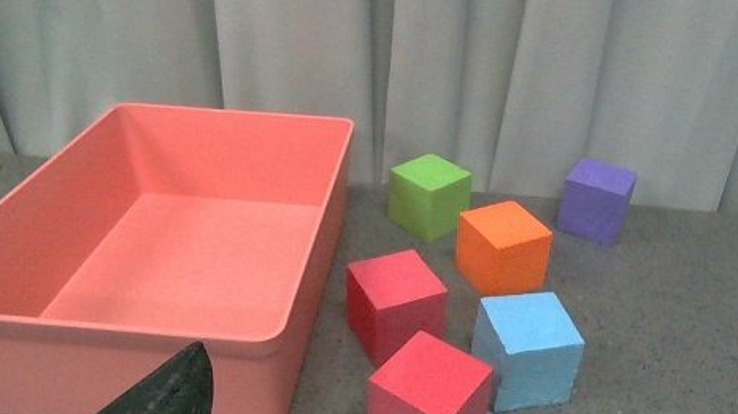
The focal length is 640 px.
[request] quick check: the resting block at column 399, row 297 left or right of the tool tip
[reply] left
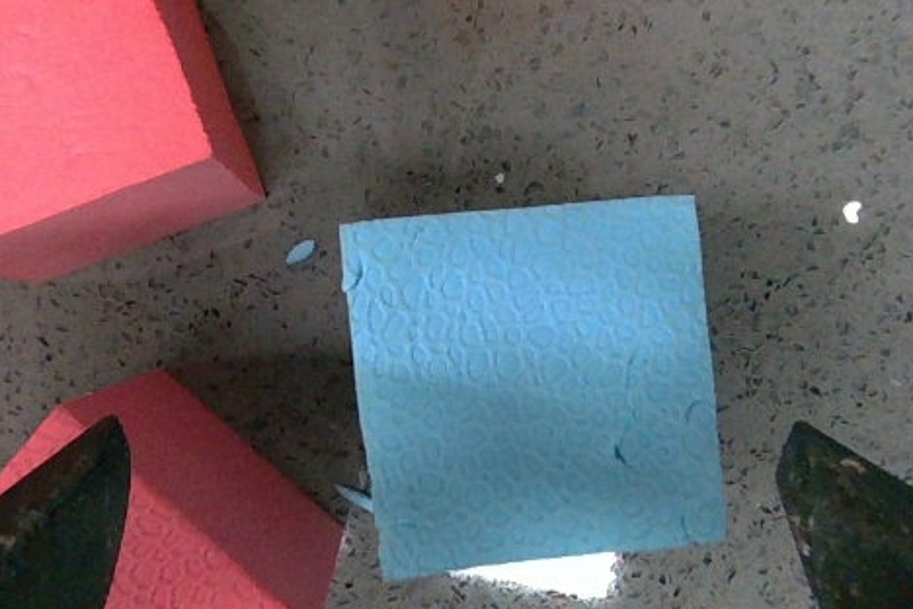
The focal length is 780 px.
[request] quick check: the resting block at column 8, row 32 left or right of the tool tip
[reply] left
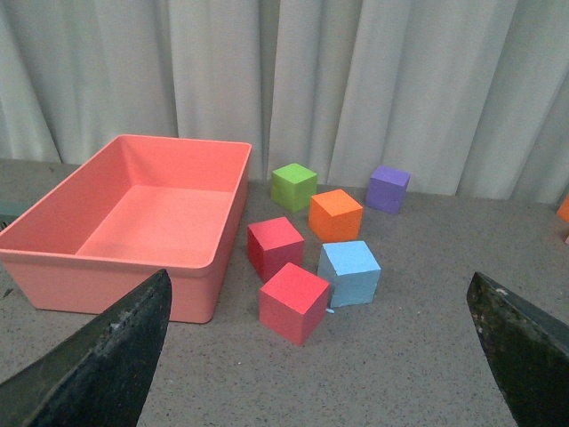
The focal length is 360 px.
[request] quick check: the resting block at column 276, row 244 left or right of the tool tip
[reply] left
